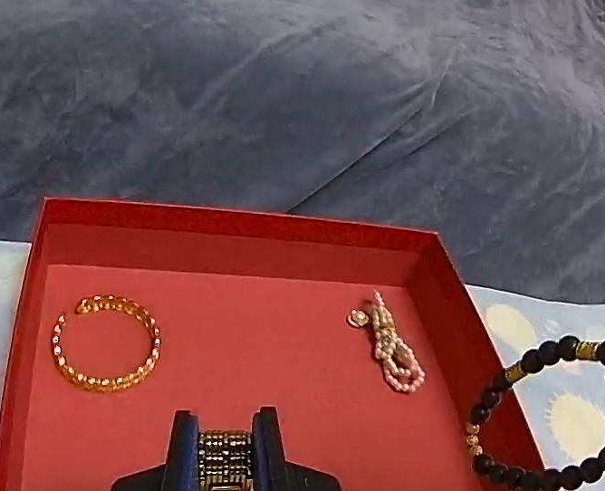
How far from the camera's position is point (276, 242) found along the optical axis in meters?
0.332

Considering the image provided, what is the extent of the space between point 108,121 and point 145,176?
88 millimetres

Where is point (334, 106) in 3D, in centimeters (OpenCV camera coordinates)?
(4.6, -18.8, 74.5)

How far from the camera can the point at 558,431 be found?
33.3 cm

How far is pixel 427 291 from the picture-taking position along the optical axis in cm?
35.4

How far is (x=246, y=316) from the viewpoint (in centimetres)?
32.1

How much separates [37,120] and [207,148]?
0.225m

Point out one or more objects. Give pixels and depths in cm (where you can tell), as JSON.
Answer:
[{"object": "orange bracelet", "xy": [106, 343]}, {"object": "dark bead bracelet", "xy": [494, 390]}, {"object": "gold beaded band", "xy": [225, 476]}, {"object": "pink pearl string", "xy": [388, 343]}, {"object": "red tray", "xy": [228, 219], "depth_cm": 31.4}]

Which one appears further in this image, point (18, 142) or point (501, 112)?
point (501, 112)

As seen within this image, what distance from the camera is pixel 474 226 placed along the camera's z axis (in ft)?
2.891

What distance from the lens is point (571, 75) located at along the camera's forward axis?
3.218ft

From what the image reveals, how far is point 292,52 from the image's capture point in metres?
0.711

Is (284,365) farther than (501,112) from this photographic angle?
No

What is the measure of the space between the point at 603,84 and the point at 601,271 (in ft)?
1.268

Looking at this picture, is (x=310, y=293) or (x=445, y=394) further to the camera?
(x=310, y=293)

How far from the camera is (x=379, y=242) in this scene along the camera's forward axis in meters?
0.349

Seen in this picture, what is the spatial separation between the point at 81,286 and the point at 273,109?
47.7cm

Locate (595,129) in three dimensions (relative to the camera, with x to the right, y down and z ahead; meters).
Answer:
(0.536, -0.216, 0.909)
